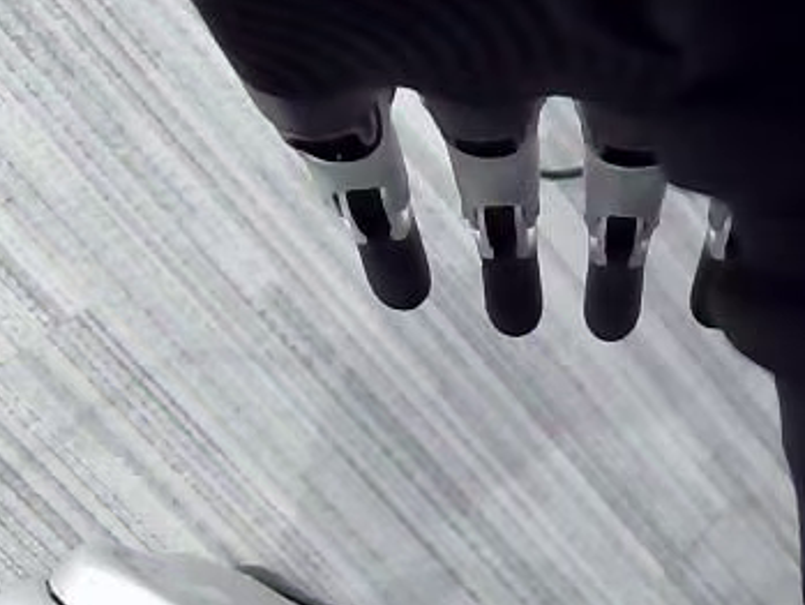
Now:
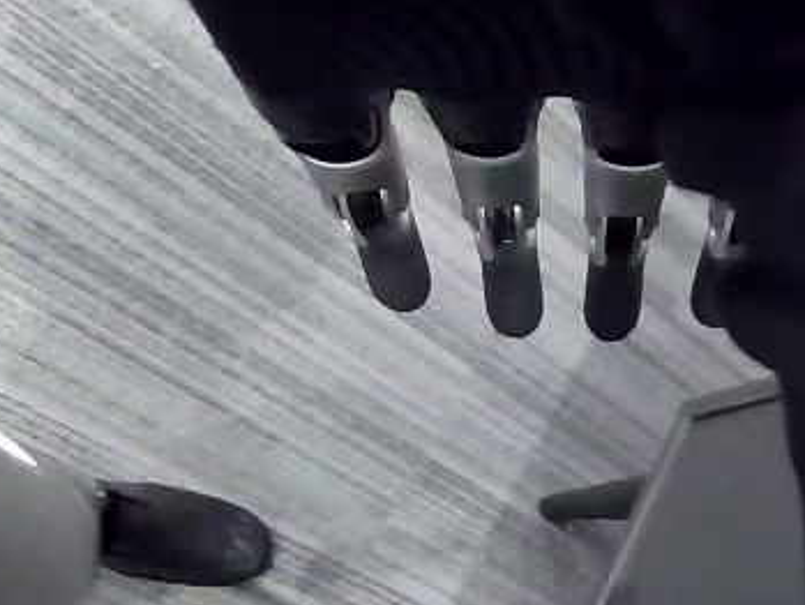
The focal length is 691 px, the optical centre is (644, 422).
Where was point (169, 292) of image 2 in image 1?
[431, 444]
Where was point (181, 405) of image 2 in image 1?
[408, 548]
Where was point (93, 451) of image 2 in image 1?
[325, 573]
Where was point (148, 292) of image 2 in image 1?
[415, 441]
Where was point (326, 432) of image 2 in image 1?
[519, 602]
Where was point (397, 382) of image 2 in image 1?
[594, 565]
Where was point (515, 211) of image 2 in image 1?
on the gripper
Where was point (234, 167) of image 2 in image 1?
[514, 346]
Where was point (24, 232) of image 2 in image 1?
[337, 371]
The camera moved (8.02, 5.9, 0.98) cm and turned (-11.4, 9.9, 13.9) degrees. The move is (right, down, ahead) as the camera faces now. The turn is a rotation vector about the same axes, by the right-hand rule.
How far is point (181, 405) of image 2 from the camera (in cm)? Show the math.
Same point in image 1: (408, 548)
Lens distortion: small
With the camera's turn undone = (408, 548) rotated by (11.4, -9.9, -13.9) degrees = (297, 484)
Disparity in x = 297 - 181 = 116 px
Pixels from centre = 297 - 644 = -347 px
Depth = (focal length * move right - pixels from centre * move ahead) / disparity = (691 * 8.02 - (-347) * 0.98) / 116 = (5541.82 - (-340.06)) / 116 = 5881.88 / 116 = 50.7 cm
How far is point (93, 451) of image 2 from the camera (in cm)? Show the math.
Same point in image 1: (325, 573)
Lens distortion: small
With the camera's turn undone = (325, 573) rotated by (11.4, -9.9, -13.9) degrees = (216, 533)
Disparity in x = 216 - 93 = 123 px
Pixels from centre = 216 - 644 = -428 px
Depth = (focal length * move right - pixels from centre * move ahead) / disparity = (691 * 8.02 - (-428) * 0.98) / 123 = (5541.82 - (-419.44)) / 123 = 5961.26 / 123 = 48.5 cm
